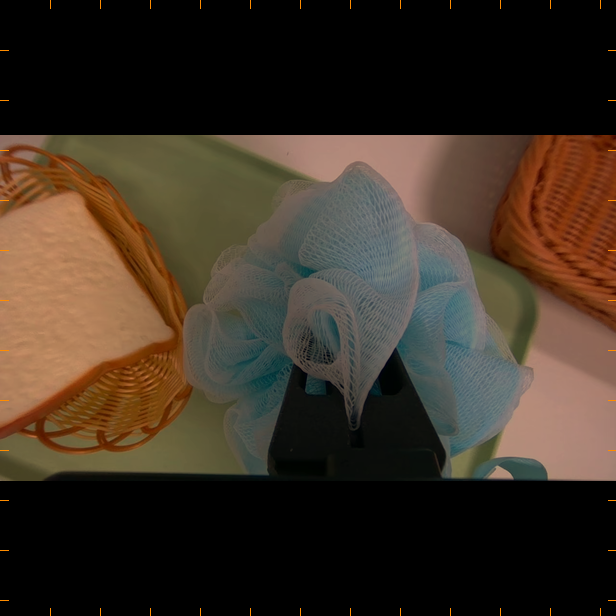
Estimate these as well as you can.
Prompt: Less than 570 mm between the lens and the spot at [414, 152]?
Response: yes

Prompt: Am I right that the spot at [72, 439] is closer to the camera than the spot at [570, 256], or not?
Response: no

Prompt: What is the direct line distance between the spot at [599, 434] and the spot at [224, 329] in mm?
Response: 295 mm

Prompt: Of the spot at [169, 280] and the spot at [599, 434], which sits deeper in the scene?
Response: The spot at [599, 434] lies farther out.

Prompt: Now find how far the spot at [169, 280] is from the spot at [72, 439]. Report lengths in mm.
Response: About 133 mm, straight-line.

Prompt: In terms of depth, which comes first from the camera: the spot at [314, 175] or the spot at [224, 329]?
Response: The spot at [224, 329] is closest.

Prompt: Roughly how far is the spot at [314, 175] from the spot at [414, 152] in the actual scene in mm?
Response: Roughly 86 mm.

